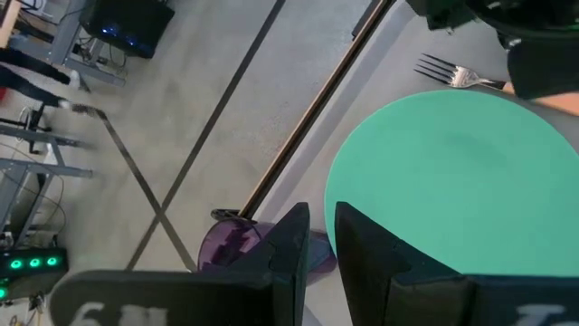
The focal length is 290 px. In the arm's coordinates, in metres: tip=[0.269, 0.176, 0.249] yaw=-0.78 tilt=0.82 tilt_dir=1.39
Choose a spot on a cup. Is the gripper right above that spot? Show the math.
Cup: pixel (226, 249)
Going straight down, the gripper lands at: (424, 243)
Offset right in the image: about -0.165 m
Offset up in the image: about -0.006 m
Image right, in the arm's axes = (cos(yaw), sin(yaw)) = (cos(-0.78), sin(-0.78)) = (0.711, -0.703)
Image up, in the arm's axes = (-sin(yaw), cos(yaw)) = (0.703, 0.711)
Move = offset right * image right + offset up * image up = -0.165 * (0.711, -0.703) + (-0.006) * (0.703, 0.711) = (-0.122, 0.112) m
New position = tip + move = (0.269, 0.176) + (-0.122, 0.112) = (0.147, 0.288) m
Distance to move = sqrt((-0.122)^2 + 0.112^2) = 0.166 m
Lined up (within 0.02 m)? 0.166 >= 0.02, so no
